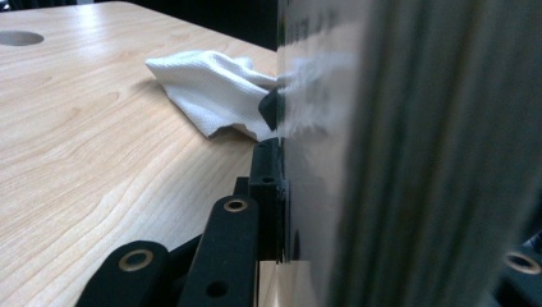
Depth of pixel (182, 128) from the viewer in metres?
Roughly 0.251 metres
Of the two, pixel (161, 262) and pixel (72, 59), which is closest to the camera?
Pixel (161, 262)
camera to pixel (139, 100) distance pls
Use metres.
Roughly 0.273 metres
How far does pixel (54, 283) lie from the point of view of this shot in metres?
Roughly 0.133 metres
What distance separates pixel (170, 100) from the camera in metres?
Roughly 0.284 metres
